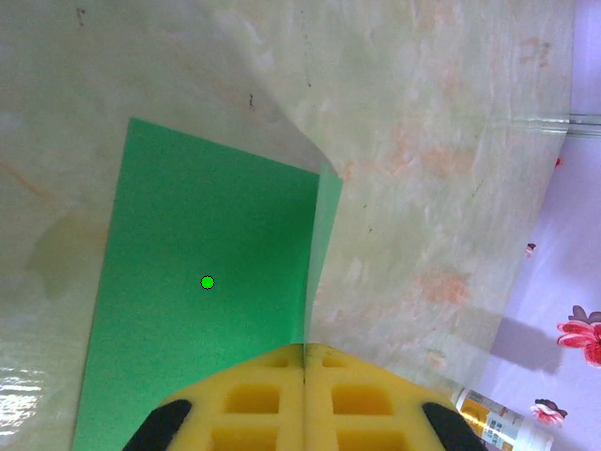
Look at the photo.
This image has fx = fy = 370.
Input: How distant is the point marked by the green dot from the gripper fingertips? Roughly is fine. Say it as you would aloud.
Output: Forty-seven millimetres
